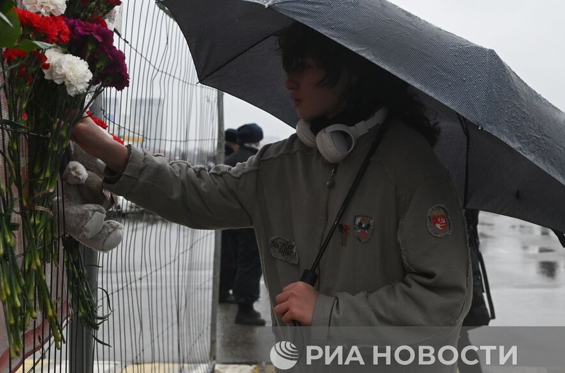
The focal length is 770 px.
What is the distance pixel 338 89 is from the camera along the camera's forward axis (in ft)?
7.62

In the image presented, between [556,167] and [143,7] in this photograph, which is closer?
[556,167]

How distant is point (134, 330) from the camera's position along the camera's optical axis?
3.38m

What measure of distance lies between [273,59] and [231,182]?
62cm

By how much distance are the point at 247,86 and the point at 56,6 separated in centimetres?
135

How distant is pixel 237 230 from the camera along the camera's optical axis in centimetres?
809

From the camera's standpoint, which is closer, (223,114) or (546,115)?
(546,115)

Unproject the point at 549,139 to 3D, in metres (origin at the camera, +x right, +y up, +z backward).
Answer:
(0.73, 0.13, -2.13)

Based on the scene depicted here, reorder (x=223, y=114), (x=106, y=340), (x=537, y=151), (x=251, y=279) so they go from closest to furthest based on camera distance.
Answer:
(x=537, y=151) → (x=106, y=340) → (x=223, y=114) → (x=251, y=279)

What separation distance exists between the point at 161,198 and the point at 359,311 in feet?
2.41

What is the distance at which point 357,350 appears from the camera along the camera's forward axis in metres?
2.20

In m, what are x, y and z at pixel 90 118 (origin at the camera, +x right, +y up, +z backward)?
(-0.55, 0.20, -2.21)

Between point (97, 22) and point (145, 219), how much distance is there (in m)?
1.64

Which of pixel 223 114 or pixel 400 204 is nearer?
pixel 400 204

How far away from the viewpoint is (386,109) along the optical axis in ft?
7.84

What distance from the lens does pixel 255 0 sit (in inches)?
81.9

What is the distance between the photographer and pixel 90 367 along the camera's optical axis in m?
2.66

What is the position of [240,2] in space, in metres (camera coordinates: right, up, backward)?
(-0.13, 0.59, -2.46)

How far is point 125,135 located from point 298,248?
1.00 meters

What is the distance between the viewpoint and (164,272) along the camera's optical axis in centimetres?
414

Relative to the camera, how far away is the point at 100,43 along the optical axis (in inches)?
73.9

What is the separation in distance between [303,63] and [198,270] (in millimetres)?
3102

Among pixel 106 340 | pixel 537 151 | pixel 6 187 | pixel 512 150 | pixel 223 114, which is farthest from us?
pixel 223 114
